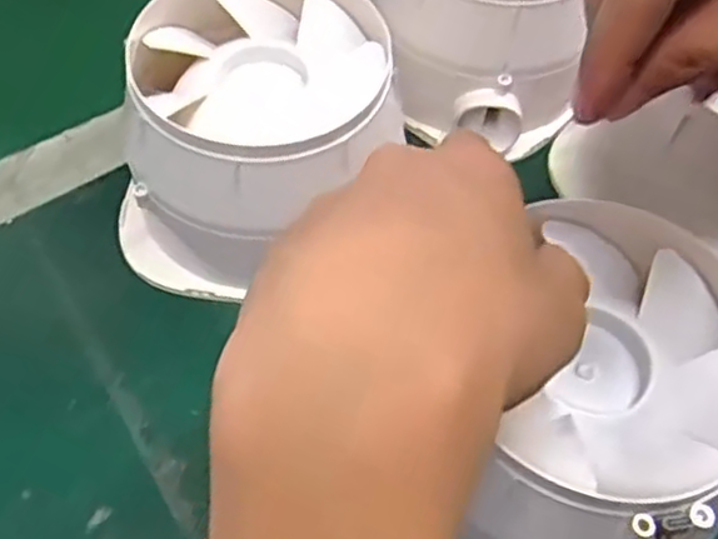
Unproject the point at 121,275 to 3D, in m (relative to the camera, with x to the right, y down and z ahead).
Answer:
(-0.112, 0.002, 0.395)

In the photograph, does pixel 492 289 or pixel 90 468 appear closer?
pixel 492 289

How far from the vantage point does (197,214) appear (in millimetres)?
352

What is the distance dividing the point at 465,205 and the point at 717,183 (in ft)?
0.680

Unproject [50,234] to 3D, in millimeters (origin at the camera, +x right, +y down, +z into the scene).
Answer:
(-151, -18, 408)

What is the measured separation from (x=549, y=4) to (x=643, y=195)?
3.94 inches

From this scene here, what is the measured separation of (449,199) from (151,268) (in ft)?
0.772

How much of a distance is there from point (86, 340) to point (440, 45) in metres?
0.218

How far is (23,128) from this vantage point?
3.159ft

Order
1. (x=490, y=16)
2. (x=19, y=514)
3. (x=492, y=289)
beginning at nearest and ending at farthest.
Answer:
1. (x=492, y=289)
2. (x=19, y=514)
3. (x=490, y=16)

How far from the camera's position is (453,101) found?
428 mm

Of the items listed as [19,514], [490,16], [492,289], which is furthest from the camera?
[490,16]

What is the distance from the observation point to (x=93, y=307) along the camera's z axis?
15.17 inches

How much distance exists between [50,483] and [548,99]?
12.10 inches

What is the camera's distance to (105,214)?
41.4cm

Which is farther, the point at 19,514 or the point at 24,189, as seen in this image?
the point at 24,189

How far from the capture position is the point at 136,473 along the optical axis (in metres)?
0.349

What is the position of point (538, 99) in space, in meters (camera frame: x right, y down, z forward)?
(0.098, -0.094, 0.448)

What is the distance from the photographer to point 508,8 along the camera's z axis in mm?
383

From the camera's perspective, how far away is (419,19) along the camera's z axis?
0.403m

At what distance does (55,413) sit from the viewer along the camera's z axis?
356 mm

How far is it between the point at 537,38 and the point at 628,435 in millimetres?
206

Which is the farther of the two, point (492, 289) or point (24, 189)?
point (24, 189)
